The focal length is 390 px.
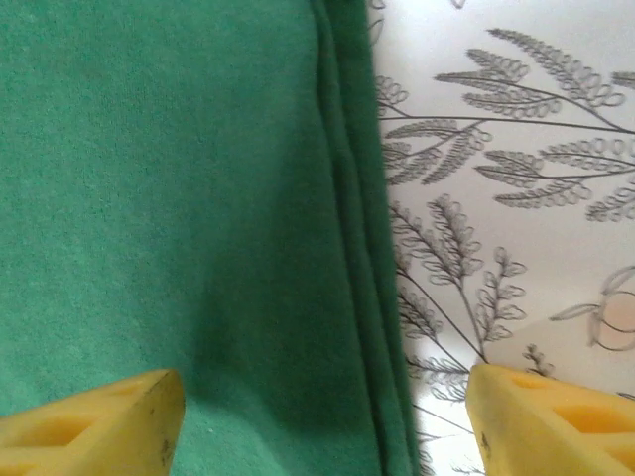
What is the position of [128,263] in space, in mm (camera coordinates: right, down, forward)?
(-53, 7, 106)

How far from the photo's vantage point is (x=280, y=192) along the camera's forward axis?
0.295 ft

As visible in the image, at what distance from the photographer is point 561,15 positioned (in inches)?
3.01

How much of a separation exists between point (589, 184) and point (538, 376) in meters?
0.042

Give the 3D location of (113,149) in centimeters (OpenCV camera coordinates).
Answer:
(-5.5, -2.3, 10.1)

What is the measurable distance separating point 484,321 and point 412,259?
0.022 meters

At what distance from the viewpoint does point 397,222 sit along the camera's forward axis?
0.307 feet

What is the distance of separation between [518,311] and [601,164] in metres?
0.036

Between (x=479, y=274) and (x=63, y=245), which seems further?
(x=63, y=245)

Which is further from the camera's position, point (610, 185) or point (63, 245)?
point (63, 245)

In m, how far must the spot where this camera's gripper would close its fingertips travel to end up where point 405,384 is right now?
0.020

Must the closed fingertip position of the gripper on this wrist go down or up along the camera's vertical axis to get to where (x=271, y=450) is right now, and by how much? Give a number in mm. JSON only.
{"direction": "down", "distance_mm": 21}

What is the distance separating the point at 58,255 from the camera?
0.366 feet

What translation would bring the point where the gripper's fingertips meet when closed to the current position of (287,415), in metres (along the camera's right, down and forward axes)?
(-0.010, 0.009, 0.003)

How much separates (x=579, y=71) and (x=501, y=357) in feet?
0.210

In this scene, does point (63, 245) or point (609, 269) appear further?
point (63, 245)

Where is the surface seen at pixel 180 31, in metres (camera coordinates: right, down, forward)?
(-0.033, -0.049, 0.091)

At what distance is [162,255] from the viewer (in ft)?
0.336

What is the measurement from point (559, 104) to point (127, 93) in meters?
0.100

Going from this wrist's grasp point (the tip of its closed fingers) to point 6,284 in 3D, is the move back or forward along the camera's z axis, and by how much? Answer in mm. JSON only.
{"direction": "forward", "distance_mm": 23}

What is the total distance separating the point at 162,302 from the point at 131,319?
0.039 ft

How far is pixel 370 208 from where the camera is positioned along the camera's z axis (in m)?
0.091

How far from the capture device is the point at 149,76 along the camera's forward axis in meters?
0.095

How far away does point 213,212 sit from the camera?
9.6cm

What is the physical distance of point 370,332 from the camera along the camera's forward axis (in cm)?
9.3
